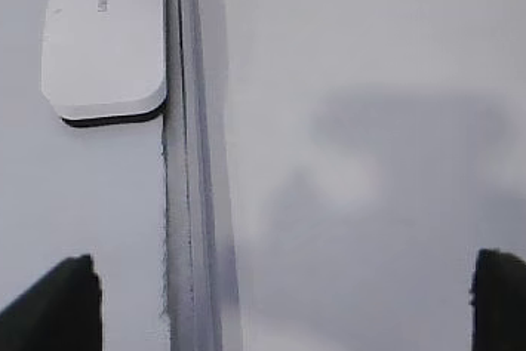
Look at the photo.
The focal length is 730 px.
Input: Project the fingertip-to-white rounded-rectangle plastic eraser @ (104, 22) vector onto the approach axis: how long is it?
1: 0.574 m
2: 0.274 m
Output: 2: 0.274 m
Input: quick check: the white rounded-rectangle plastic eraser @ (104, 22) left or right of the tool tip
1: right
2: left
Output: 2: left
